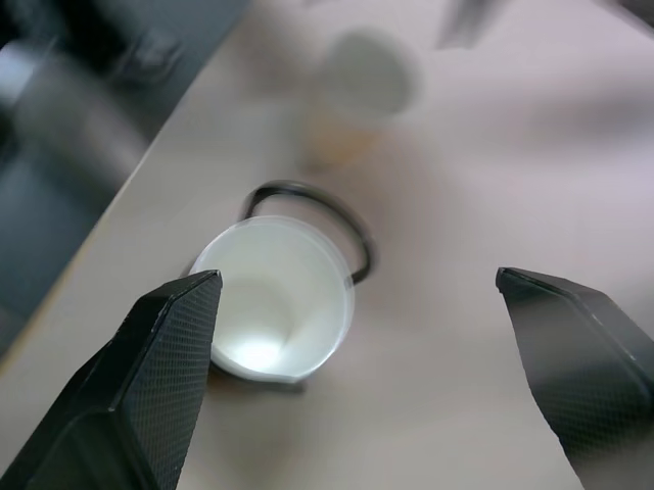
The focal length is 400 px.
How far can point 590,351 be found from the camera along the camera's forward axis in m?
0.068

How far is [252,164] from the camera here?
0.306m

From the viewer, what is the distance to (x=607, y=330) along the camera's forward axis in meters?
0.066

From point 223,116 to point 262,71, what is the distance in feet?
0.190

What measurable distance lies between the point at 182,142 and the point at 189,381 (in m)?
0.251

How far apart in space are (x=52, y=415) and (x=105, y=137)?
44.8 cm

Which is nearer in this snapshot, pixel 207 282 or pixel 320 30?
pixel 207 282

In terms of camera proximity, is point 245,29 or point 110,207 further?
point 245,29

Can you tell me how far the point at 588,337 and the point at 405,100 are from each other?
0.232 m

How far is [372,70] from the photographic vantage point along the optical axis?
272 millimetres

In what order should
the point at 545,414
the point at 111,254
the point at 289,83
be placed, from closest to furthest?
1. the point at 545,414
2. the point at 111,254
3. the point at 289,83

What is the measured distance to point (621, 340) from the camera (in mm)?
64

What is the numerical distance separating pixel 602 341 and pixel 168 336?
0.241 feet

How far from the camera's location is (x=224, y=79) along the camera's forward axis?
0.324m

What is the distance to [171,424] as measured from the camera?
0.070 meters

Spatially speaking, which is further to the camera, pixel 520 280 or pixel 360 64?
pixel 360 64

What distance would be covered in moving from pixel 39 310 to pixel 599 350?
0.273 meters

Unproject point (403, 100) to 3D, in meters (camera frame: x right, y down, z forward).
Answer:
(0.055, -0.097, 0.271)

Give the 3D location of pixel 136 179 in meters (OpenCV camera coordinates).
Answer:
(-0.128, -0.045, 0.277)

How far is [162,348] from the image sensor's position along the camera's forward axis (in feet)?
0.225

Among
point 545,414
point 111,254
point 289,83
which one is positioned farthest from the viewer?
point 289,83

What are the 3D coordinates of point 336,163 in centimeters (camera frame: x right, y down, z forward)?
(1.2, -6.6, 32.9)

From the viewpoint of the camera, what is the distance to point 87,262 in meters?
0.251
